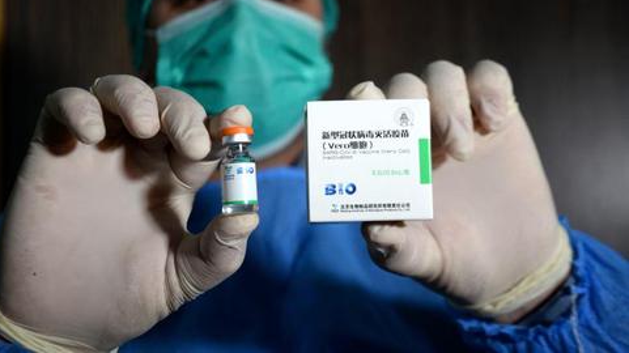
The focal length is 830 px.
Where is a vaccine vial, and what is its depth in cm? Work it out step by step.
Position in the image: (238, 171)
Edge pixels: (237, 127), (239, 212)
Size in the image = sqrt((239 - 237)^2 + (212 - 127)^2) = 85 px
True size: about 4.2 cm
Distance = focal length * true size / size in the image = 830 * 4.2 / 85 = 41.0 cm
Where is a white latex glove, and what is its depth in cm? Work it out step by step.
Position in the image: (475, 196)
Edge pixels: (449, 63), (501, 319)
Size in the image = sqrt((501 - 449)^2 + (319 - 63)^2) = 261 px
True size: about 14.8 cm
Distance = focal length * true size / size in the image = 830 * 14.8 / 261 = 47.1 cm
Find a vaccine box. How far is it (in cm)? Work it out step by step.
Position in the image: (369, 160)
Edge pixels: (306, 161), (430, 160)
Size in the image = sqrt((430 - 306)^2 + (161 - 160)^2) = 124 px
True size: about 6.3 cm
Distance = focal length * true size / size in the image = 830 * 6.3 / 124 = 42.2 cm
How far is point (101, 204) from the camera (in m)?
0.45
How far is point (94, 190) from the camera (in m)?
0.45
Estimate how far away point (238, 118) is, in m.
0.42
